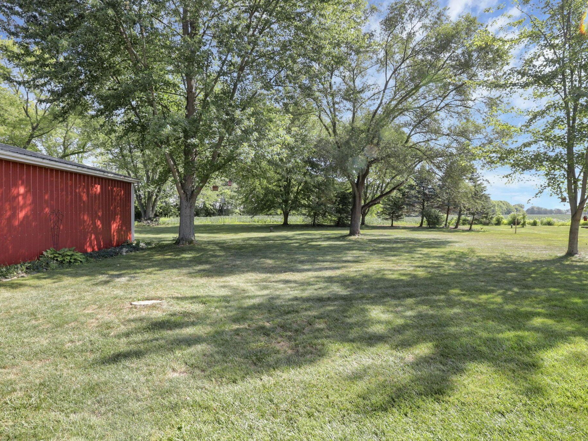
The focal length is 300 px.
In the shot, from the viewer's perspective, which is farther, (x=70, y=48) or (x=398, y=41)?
(x=398, y=41)

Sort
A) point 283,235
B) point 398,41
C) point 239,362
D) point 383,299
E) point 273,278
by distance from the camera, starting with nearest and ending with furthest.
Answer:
point 239,362, point 383,299, point 273,278, point 398,41, point 283,235

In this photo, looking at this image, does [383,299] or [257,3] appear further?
[257,3]

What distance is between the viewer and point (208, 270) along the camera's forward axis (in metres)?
7.40

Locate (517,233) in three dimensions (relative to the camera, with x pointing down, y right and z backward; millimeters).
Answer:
(955, 16276, -21020)

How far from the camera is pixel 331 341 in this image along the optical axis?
10.6 ft

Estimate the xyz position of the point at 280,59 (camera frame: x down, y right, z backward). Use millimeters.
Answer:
(-5643, -437, -10557)

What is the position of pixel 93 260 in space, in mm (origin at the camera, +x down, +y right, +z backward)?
(1160, -5741, -8949)

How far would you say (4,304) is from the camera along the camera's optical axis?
4778 millimetres

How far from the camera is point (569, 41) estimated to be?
8.96m

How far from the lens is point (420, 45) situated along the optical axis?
14.0 m

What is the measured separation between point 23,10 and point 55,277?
310 inches

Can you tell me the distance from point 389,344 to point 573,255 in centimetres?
1060

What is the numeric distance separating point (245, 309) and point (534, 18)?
1341 cm

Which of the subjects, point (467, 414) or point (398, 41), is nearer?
point (467, 414)

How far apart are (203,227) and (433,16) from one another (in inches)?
839

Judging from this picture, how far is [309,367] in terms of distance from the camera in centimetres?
270

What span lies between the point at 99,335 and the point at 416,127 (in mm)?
15438

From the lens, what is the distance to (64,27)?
29.2 ft

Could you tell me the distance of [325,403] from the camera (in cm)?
217

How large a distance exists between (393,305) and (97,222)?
10041 mm

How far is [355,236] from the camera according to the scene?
56.6ft

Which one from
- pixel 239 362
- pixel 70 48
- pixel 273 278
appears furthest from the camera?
pixel 70 48
